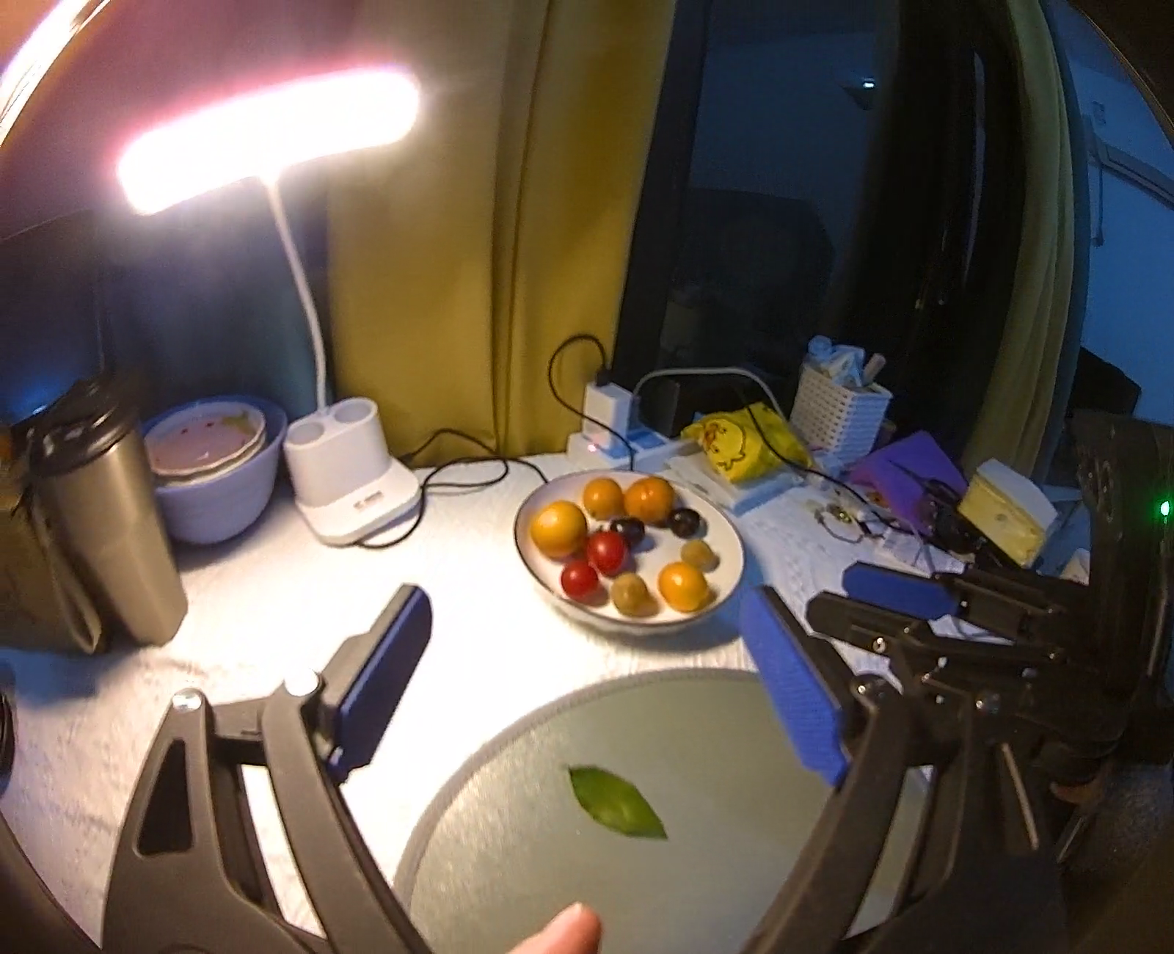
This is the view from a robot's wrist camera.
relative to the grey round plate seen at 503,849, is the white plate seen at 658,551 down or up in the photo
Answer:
up
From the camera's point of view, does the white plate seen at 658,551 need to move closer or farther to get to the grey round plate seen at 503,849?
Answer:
closer
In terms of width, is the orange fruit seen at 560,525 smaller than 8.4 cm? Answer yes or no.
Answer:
yes
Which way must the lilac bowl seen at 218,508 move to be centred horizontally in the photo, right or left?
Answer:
right
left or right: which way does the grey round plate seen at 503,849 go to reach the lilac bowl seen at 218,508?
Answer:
left
